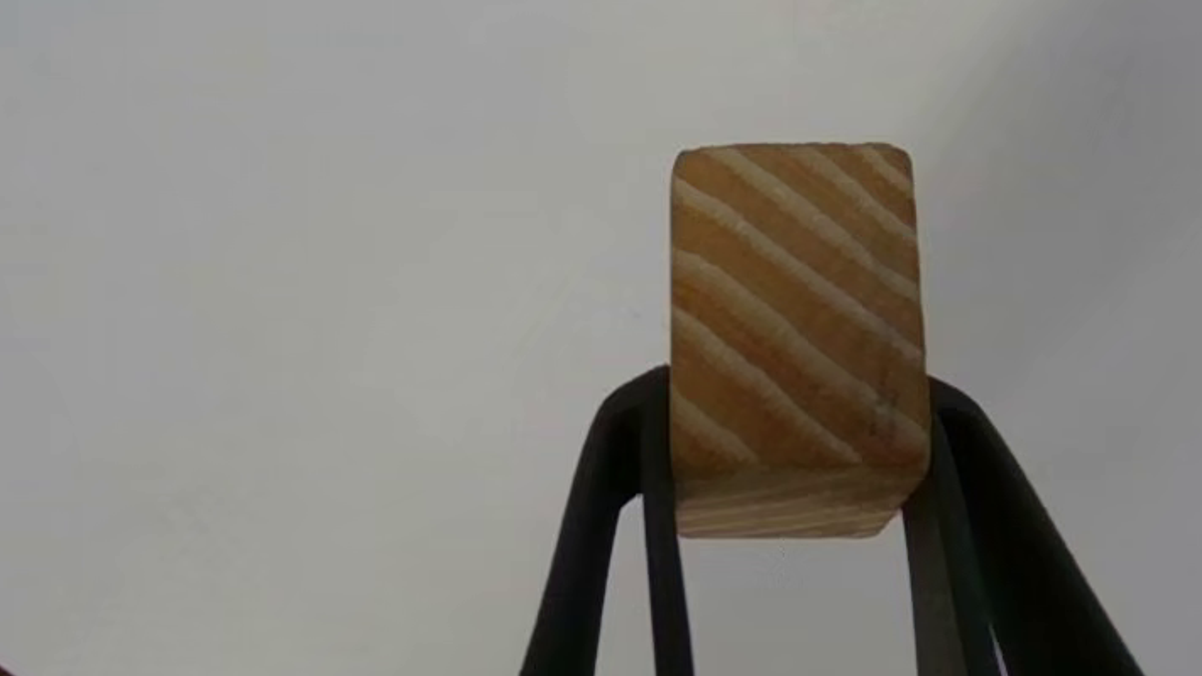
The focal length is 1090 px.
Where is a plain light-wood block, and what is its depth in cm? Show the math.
Location: (797, 320)
Endpoints: (800, 144), (800, 538)
Span in pixels = 538 - 144 = 394 px
Real span ≈ 4.4 cm
Distance = focal length × real span / span in pixels = 1090 × 4.4 / 394 = 12.2 cm
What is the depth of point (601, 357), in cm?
32.6
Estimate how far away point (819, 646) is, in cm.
35.7
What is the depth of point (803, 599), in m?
0.349
